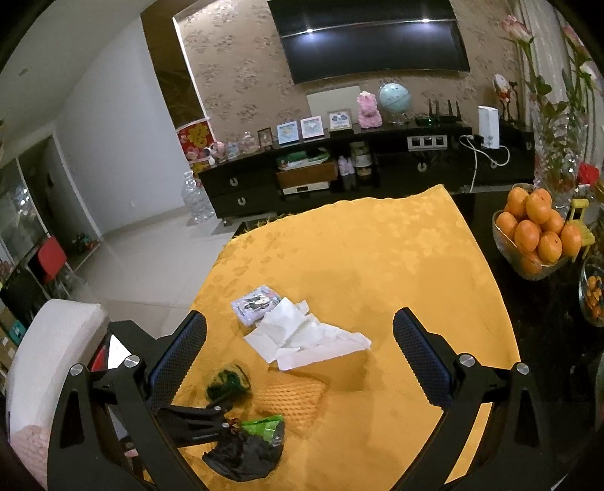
the tissue located at (x=302, y=336) distance from viewpoint: 300 millimeters
Euclidean the dark TV cabinet located at (x=340, y=174)–the tissue located at (x=302, y=336): 1301 millimeters
farther from viewpoint the dark TV cabinet located at (x=340, y=174) vs the spot at (x=414, y=405): the dark TV cabinet located at (x=340, y=174)
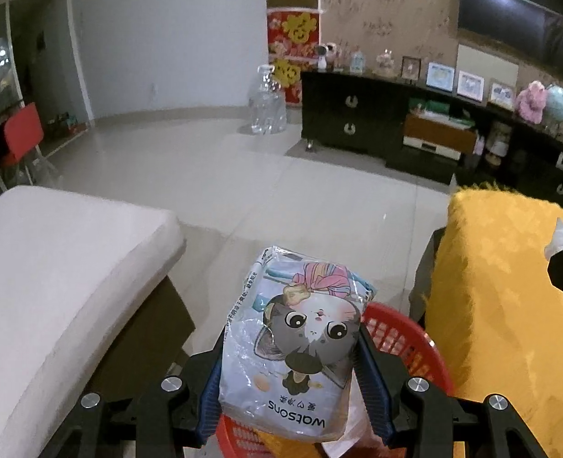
the dark TV cabinet located at (x=384, y=117) distance from viewpoint: 1163 millimeters
Euclidean the cartoon cat located at (x=297, y=341)–the dark TV cabinet located at (x=384, y=117): 1285 millimeters
farther from viewpoint the spot at (x=65, y=166) vs the red plastic basket located at (x=424, y=351): the spot at (x=65, y=166)
